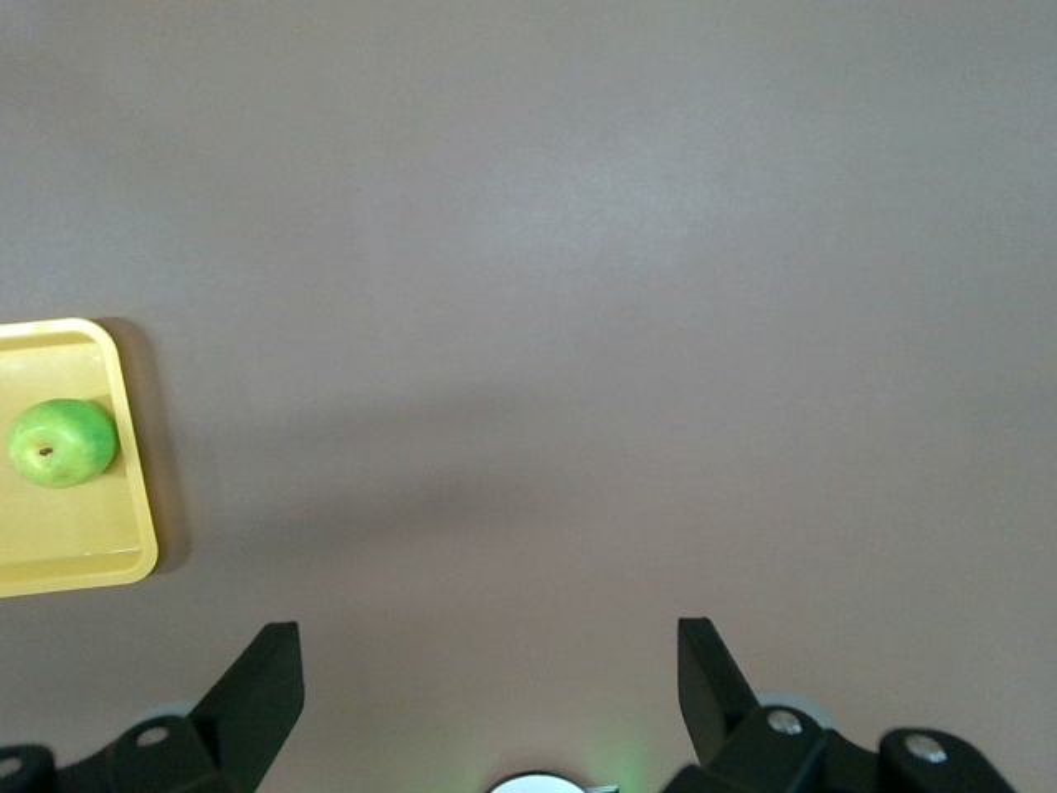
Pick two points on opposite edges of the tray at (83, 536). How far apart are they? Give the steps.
True size ≈ 26.9 cm
Opposite edges: (79, 319), (79, 587)
Size in pixels = 587 - 319 = 268 px
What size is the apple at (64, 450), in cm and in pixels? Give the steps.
True size ≈ 8.0 cm
Opposite edges: (51, 399), (73, 484)
Size in pixels = sqrt((73 - 51)^2 + (484 - 399)^2) = 88 px
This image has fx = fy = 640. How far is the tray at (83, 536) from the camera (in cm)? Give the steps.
Depth = focal length * true size / size in pixels = 640 * 26.9 / 268 = 64.2 cm
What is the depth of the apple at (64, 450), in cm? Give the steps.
Depth = focal length * true size / size in pixels = 640 * 8.0 / 88 = 58.2 cm
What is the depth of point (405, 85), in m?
0.584
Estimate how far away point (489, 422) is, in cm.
63.8
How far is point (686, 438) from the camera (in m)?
0.643
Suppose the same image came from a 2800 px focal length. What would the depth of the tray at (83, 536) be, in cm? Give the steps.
Depth = focal length * true size / size in pixels = 2800 * 26.9 / 268 = 281.0 cm
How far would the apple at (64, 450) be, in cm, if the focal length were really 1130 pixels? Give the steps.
Depth = focal length * true size / size in pixels = 1130 * 8.0 / 88 = 102.7 cm
